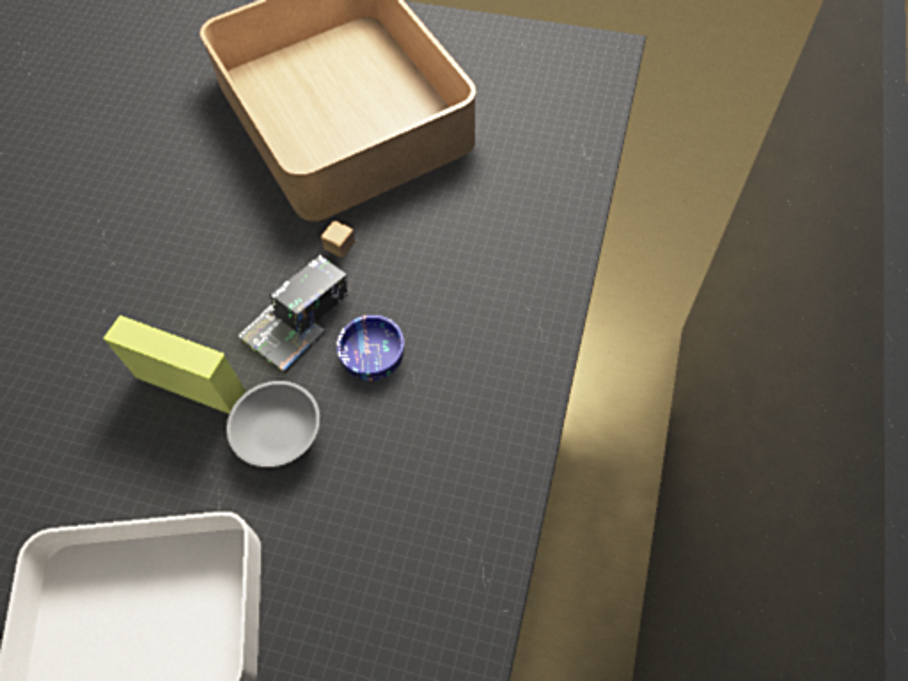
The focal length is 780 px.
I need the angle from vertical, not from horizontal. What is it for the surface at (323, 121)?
around 90 degrees
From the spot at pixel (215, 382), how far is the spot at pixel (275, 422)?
around 3.2 inches
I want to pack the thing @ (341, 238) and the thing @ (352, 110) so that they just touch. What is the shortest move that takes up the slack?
around 1.1 inches
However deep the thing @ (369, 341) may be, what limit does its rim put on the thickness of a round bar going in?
around 2.6 inches
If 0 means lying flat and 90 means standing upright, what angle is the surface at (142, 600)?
around 0 degrees
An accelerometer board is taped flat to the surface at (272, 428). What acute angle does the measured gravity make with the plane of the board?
around 90 degrees
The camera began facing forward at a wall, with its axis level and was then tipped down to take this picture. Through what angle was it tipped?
around 60 degrees
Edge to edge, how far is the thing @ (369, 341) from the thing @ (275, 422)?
around 1.9 inches
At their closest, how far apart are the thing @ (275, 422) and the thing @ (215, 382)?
around 0.3 inches
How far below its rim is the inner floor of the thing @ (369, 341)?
around 0.7 inches
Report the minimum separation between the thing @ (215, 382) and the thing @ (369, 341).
around 4.1 inches
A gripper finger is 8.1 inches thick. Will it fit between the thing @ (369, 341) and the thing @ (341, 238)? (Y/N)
N
